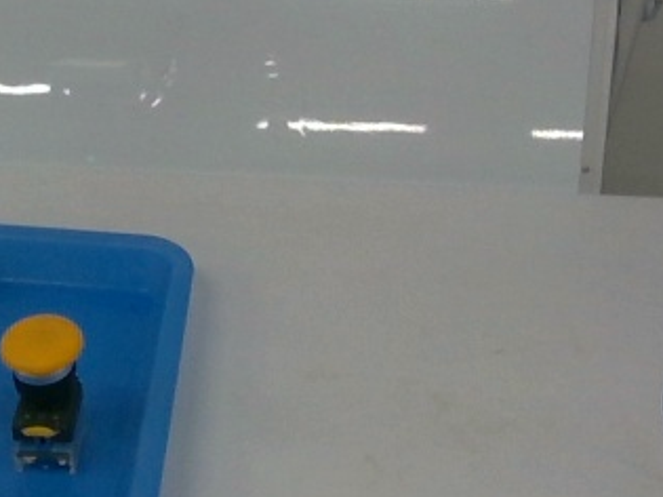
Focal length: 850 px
point column 270, row 32 observed depth: 68.1 cm
point column 335, row 487 z-depth: 44.0 cm
point column 53, row 390 depth (from camera): 38.8 cm
distance camera to point column 268, row 222: 63.1 cm
viewer distance to point column 510, row 222: 67.1 cm
distance between point column 510, row 222 and point column 219, row 222: 22.5 cm
